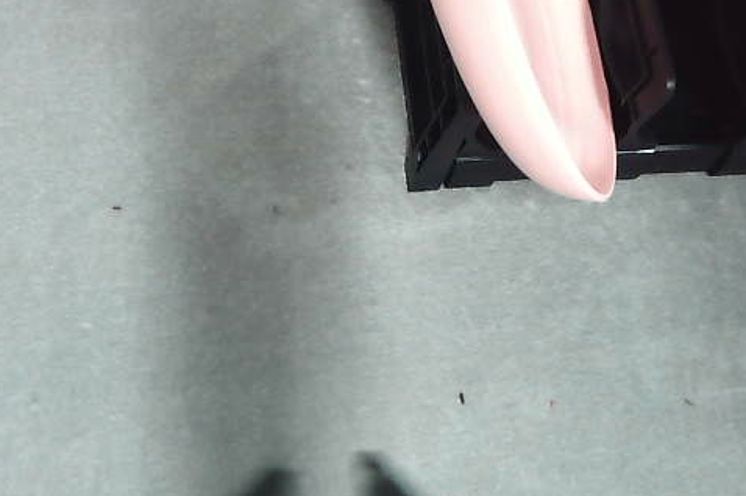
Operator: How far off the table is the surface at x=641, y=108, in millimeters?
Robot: 52
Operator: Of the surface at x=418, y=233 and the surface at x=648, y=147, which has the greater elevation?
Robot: surface at x=648, y=147
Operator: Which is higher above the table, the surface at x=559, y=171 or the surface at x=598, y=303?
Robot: surface at x=559, y=171
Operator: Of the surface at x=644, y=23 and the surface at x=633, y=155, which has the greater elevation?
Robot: surface at x=644, y=23
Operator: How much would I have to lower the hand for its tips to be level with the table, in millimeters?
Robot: 185
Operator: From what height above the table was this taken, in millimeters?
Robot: 311
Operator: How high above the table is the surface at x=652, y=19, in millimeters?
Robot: 72
